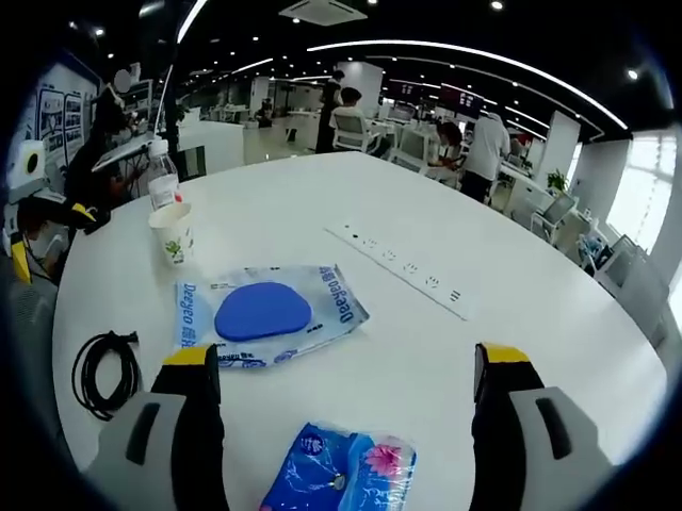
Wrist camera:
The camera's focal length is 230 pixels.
For this photo, is the point at (466, 411) or the point at (519, 311) closer to the camera?
Answer:
point at (466, 411)
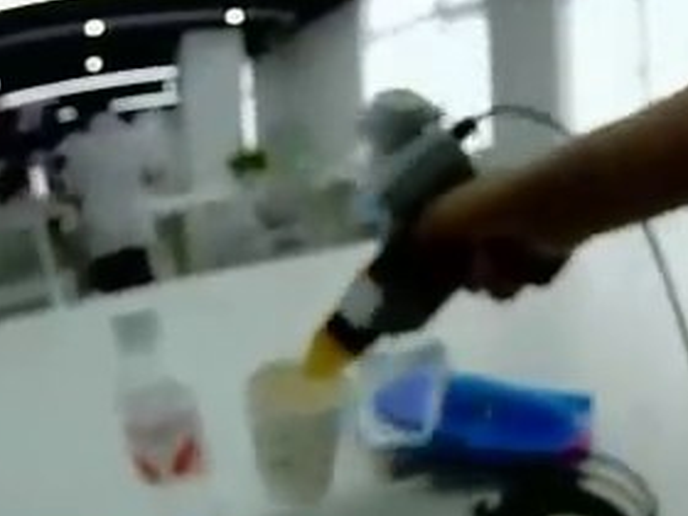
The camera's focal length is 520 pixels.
For this photo, is the point at (187, 57) or the point at (652, 97) closer to the camera?
Answer:
point at (652, 97)
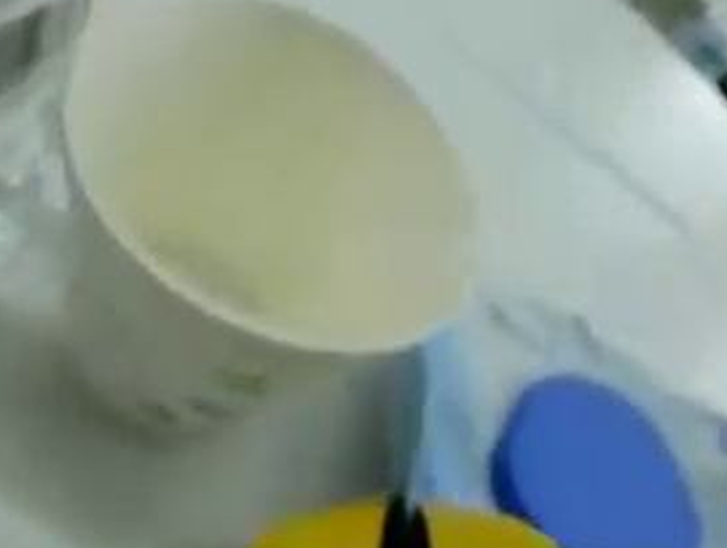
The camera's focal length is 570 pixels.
For this photo, is the point at (647, 6) or the point at (486, 522) closer to the camera?
Answer:
point at (486, 522)
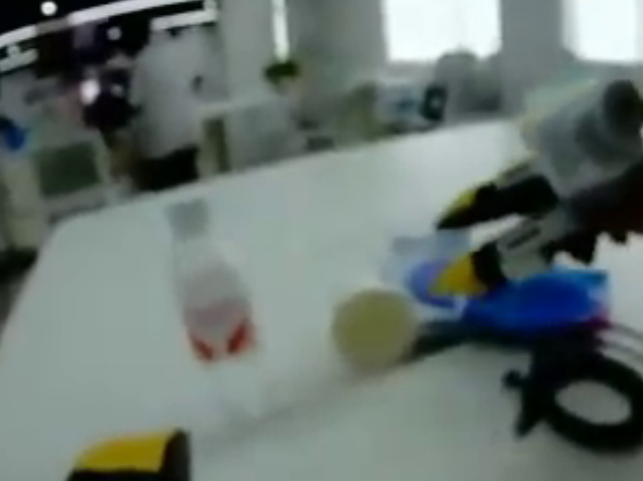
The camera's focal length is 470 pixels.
For this photo, is the point at (418, 351) or the point at (102, 186) closer to the camera?
Answer:
point at (418, 351)
